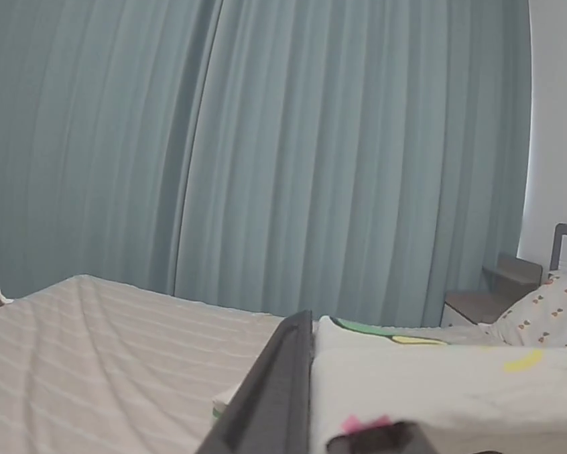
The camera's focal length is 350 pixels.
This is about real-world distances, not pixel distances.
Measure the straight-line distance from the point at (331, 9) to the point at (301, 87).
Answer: 0.43 metres
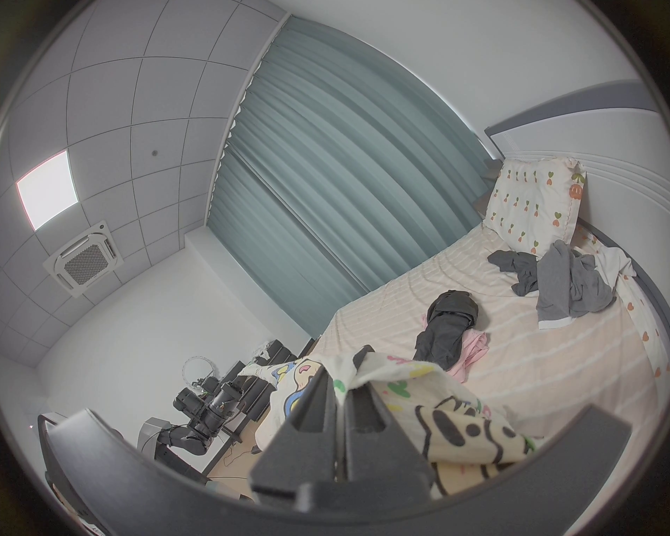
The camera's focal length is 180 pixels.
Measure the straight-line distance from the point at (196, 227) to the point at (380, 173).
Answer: 3.18 metres
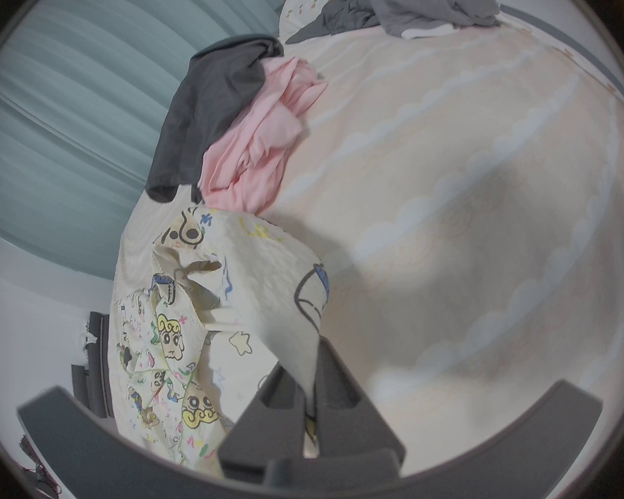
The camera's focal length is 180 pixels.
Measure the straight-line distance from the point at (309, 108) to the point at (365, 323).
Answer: 0.24 metres
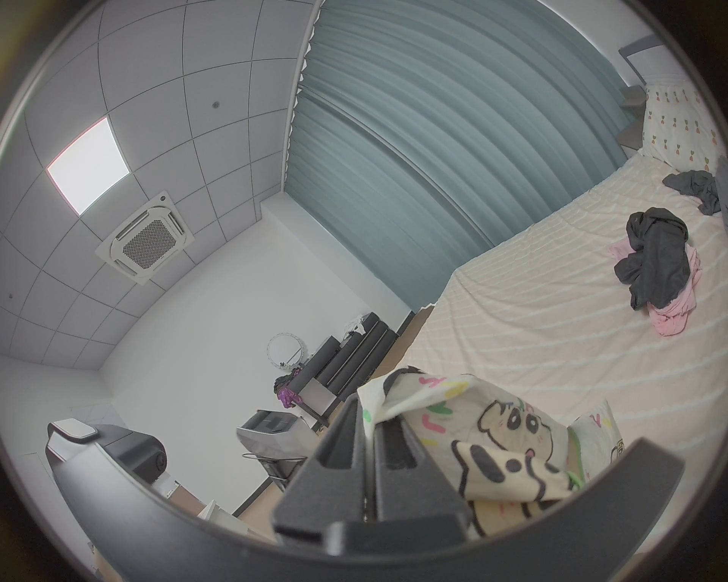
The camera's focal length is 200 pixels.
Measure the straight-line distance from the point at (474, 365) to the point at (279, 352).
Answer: 2.47 metres
